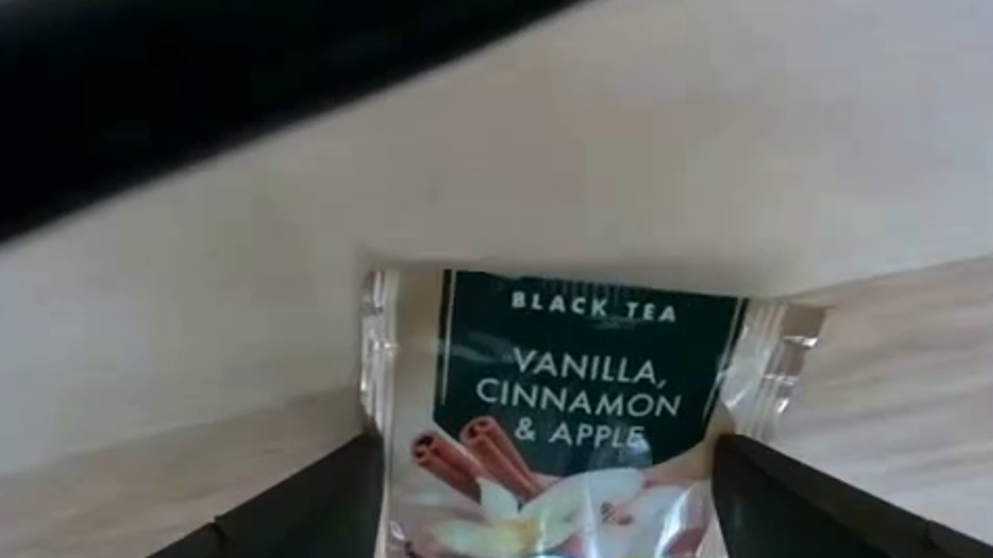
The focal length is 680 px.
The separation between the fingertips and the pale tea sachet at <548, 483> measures 0.002 metres.
